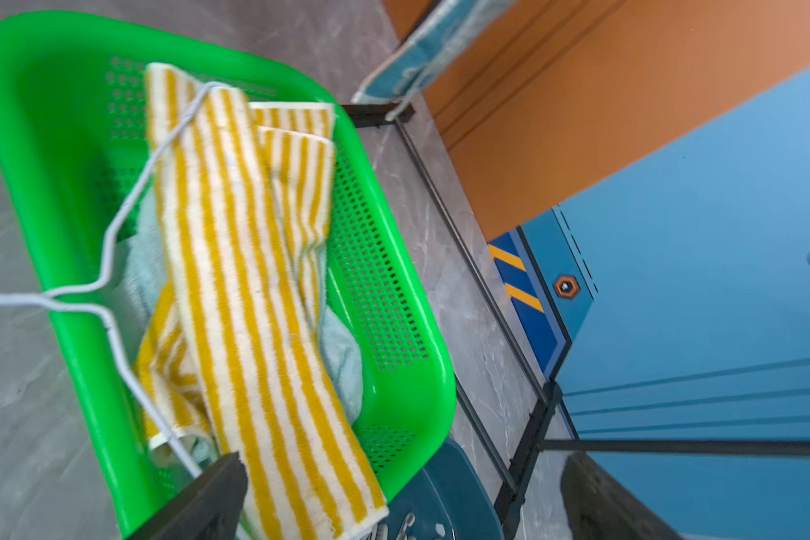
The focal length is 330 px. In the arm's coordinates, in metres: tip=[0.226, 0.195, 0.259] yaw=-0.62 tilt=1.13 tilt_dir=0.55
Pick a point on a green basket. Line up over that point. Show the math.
Green basket: pixel (56, 69)
Going straight down, the gripper lands at: (208, 477)
Offset right in the image ≈ -0.171 m
Offset up in the image ≈ 0.215 m
Image right, in the arm's axes = (cos(yaw), sin(yaw)) = (cos(-0.62), sin(-0.62)) = (0.814, -0.581)
Image up, in the arm's axes = (-sin(yaw), cos(yaw)) = (0.581, 0.814)
Move = offset right × image right + offset up × image up = -0.171 × (0.814, -0.581) + 0.215 × (0.581, 0.814) = (-0.014, 0.274) m
New position = tip + move = (0.226, 0.195) + (-0.014, 0.274) = (0.212, 0.469) m
Distance to move = √((-0.014)² + 0.274²) = 0.274 m
Already lined up (within 0.02 m)? 0.274 ≥ 0.02, so no
